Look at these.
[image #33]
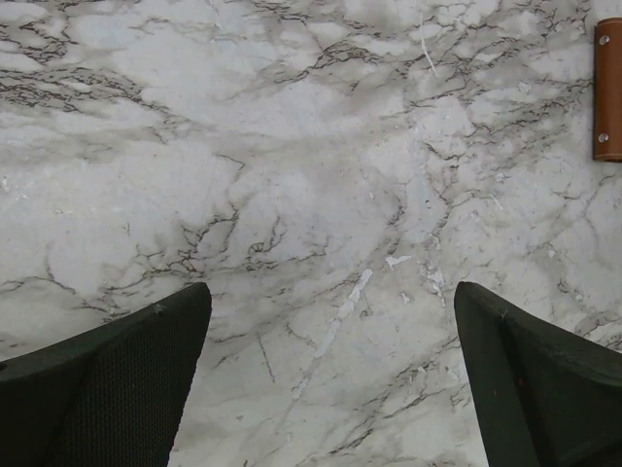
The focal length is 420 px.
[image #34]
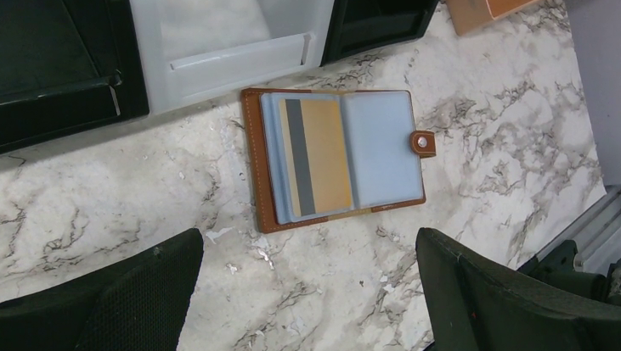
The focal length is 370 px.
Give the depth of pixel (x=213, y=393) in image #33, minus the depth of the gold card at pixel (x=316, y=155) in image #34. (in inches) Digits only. -1.5
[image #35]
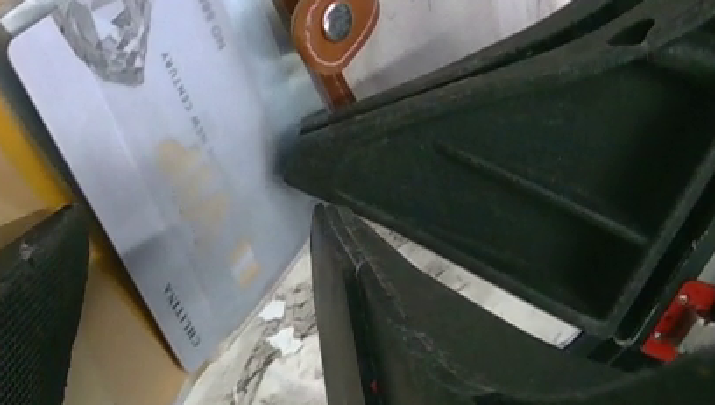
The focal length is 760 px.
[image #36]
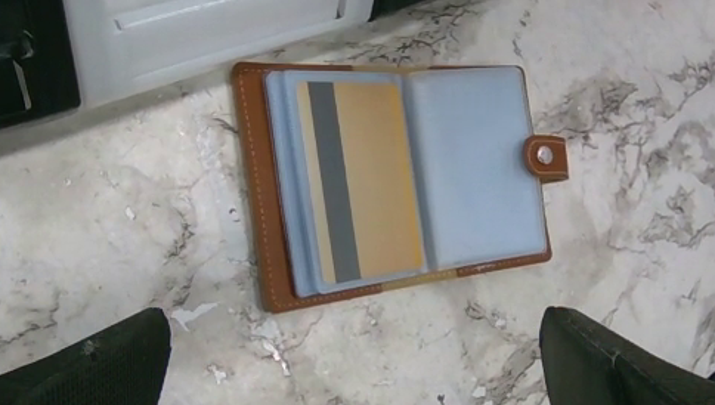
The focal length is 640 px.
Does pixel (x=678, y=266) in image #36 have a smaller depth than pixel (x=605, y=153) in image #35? no
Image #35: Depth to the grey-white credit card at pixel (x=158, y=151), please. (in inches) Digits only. 6.2
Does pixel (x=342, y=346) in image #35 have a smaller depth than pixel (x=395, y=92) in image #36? yes
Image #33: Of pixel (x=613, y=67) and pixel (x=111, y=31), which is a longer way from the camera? pixel (x=613, y=67)
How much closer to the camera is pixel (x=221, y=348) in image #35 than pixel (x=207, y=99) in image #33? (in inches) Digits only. 1.8
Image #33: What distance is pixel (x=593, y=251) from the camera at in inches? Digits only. 12.2
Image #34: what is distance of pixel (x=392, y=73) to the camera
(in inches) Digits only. 13.7
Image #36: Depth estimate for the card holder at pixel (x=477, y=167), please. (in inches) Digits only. 12.4
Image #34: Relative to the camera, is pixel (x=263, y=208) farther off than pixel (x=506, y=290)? yes
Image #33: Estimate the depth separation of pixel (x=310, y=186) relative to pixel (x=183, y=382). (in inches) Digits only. 4.8
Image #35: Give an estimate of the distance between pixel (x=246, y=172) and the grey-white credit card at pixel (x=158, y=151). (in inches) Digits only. 1.1
